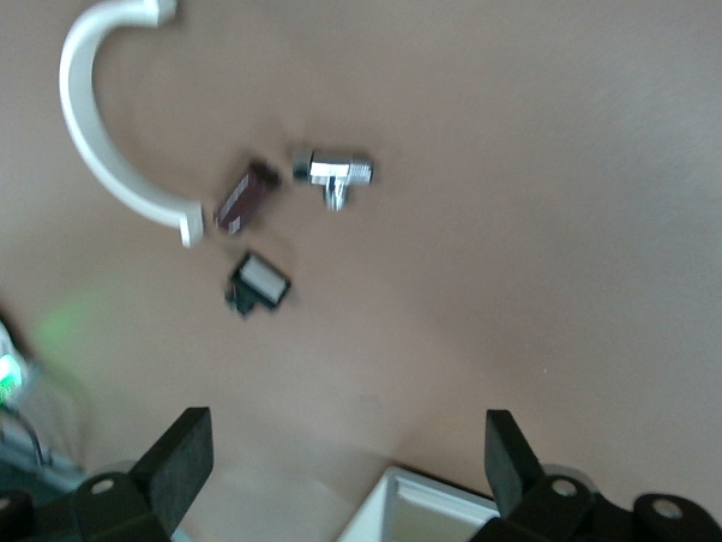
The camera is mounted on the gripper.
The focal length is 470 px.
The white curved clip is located 29.1 cm from the end effector's fingertips.
